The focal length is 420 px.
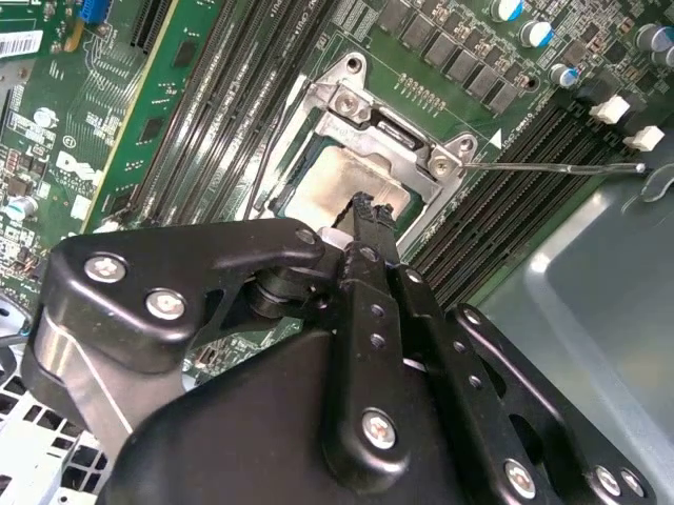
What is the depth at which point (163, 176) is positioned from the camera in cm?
17.4

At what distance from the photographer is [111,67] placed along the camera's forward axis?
0.512ft

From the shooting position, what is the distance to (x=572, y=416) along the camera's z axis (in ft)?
0.31

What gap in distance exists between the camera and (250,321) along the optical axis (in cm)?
10.5

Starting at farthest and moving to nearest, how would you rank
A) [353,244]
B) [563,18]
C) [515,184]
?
[515,184]
[563,18]
[353,244]

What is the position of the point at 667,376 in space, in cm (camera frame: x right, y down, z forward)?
(10.4, 3.9, 12.9)

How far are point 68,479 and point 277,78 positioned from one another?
0.22m

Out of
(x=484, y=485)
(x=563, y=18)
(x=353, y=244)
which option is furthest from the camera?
(x=563, y=18)

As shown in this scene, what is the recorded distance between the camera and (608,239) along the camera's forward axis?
0.17 meters

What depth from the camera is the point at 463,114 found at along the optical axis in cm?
16.5

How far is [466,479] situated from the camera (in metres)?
0.07

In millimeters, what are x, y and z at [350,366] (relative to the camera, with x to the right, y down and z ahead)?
(3, 20, 72)

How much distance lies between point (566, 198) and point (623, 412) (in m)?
0.09

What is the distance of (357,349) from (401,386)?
1.0cm

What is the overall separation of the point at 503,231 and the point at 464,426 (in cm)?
13.7

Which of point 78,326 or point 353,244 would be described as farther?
point 353,244

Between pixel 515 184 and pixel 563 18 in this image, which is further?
pixel 515 184

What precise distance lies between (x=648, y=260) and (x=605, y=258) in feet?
0.06

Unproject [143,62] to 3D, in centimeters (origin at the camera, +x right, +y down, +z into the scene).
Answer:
(-7.2, -7.1, 15.5)

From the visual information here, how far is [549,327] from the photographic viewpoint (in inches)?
6.84

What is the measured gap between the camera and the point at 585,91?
149mm

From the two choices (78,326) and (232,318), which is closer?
(78,326)

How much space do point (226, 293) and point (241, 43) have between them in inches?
4.02
